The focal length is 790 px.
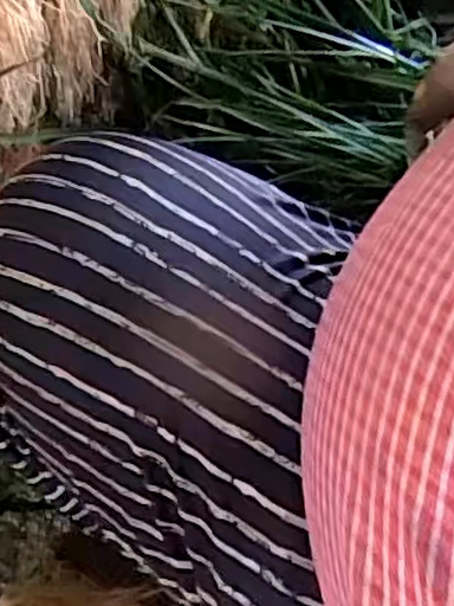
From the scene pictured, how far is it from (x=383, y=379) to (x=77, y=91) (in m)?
0.40

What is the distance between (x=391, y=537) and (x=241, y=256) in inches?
5.23

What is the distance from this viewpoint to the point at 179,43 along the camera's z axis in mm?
575

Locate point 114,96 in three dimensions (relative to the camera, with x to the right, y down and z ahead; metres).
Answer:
(-0.084, -0.156, 0.576)

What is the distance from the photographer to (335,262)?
0.33 meters

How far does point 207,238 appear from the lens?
30.3 cm

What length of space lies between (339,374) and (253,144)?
0.39 metres

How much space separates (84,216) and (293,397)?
0.10 m

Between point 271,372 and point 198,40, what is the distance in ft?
1.19

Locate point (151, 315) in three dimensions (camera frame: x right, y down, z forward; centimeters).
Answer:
(-2.7, 0.4, 28.7)

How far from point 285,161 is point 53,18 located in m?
0.21

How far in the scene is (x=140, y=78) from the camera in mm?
565

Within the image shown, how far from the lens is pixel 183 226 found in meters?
0.30

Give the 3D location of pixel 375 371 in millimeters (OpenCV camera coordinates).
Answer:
(37, 16, 218)

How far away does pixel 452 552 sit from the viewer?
0.19 meters

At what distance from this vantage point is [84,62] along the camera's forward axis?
526mm

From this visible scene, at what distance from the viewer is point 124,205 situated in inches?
11.60

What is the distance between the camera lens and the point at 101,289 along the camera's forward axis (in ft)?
0.94
